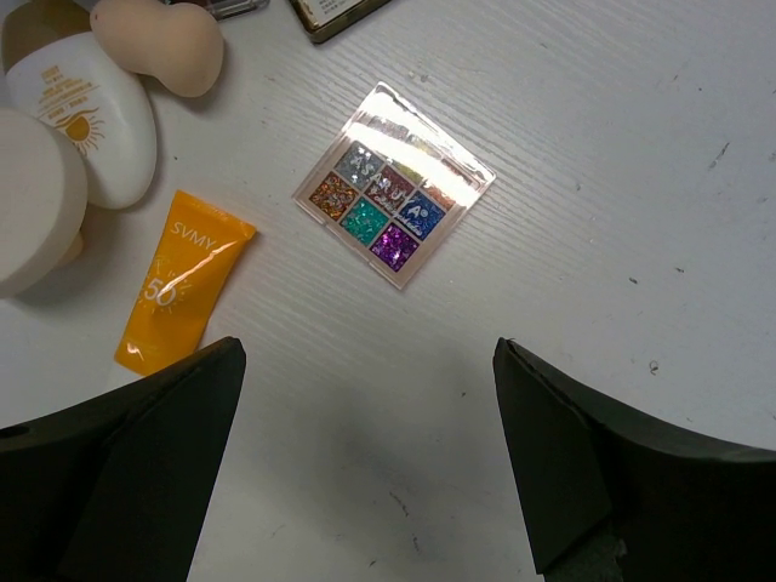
If the square glitter palette were pushed toward the right edge of the photo, would it get horizontally farther from the white egg-shaped bottle @ (66, 84)?
Yes.

Poking the white egg-shaped bottle @ (66, 84) so it drifts away from the square glitter palette: left or right side, as the camera sees it?
Right.

Working up from the photo's lower edge, would the square glitter palette be met sooner than the white egg-shaped bottle @ (66, 84)?
Yes.

